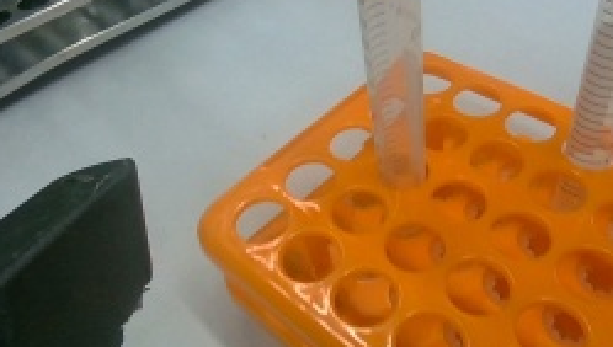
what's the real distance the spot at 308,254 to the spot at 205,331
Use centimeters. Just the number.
6.5
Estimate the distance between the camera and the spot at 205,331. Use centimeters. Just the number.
20.6
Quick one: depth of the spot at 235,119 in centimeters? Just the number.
28.9
